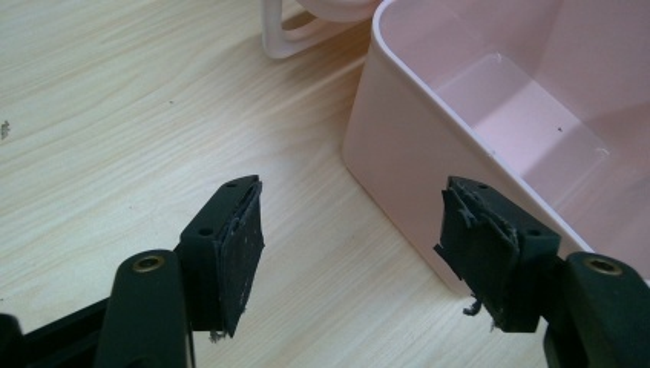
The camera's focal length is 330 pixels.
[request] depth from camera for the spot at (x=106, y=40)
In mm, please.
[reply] Somewhere near 283 millimetres.
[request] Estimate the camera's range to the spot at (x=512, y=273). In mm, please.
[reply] Roughly 70 millimetres.
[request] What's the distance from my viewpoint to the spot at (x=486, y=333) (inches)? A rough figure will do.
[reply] Somewhere near 9 inches.
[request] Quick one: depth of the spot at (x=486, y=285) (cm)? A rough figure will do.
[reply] Its depth is about 8 centimetres.
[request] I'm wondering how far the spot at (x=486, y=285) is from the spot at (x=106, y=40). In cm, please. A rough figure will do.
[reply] About 34 centimetres, straight-line.
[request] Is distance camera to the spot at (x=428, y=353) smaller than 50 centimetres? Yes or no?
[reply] Yes
